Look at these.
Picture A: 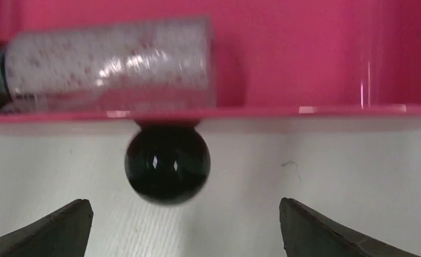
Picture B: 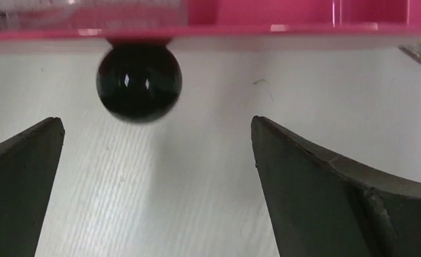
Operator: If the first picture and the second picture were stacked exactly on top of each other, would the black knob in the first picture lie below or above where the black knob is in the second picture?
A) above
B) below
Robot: B
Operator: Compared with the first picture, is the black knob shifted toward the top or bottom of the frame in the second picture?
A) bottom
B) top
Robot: B
